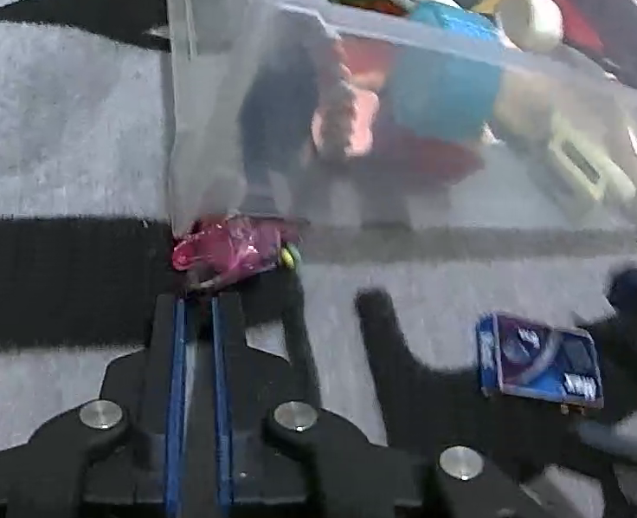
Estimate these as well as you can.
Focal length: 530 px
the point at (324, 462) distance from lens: 8cm
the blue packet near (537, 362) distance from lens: 16cm
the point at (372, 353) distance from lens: 15cm
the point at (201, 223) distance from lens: 14cm
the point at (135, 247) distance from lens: 13cm
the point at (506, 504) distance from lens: 7cm
